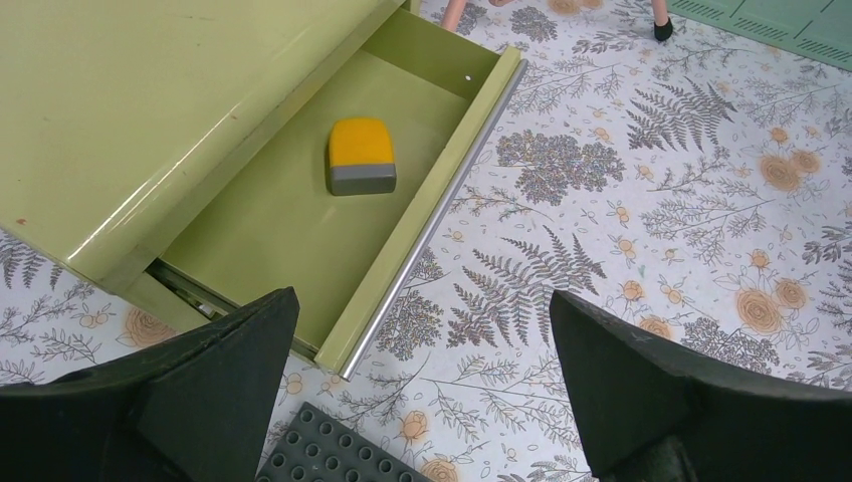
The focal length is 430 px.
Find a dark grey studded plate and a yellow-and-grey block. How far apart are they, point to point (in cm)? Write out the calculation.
Dark grey studded plate: at (321, 454), depth: about 29.2 cm
Yellow-and-grey block: at (362, 168), depth: about 28.5 cm
Gap in the image plane: about 19.6 cm
Depth gap = 29.2 - 28.5 = 0.7 cm
Total distance = sqrt(gap in the image plane^2 + depth gap^2) = sqrt(19.6^2 + 0.7^2) = 19.6 cm
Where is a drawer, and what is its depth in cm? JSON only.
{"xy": [279, 235], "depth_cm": 27.7}
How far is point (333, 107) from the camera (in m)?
0.325
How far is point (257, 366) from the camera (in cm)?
11.5
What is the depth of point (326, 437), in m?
0.298
